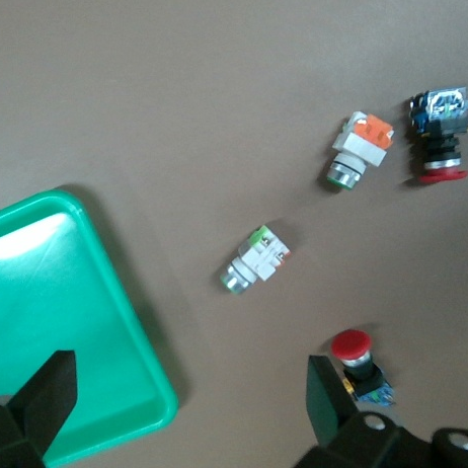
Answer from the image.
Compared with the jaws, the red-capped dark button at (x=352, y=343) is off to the right.
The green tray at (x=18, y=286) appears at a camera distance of 376 millimeters.
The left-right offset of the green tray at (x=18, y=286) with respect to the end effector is 181 millimeters left.
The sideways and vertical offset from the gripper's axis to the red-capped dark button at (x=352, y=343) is 139 millimeters right and 66 millimeters down.
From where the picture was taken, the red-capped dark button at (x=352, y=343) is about 374 millimeters away.
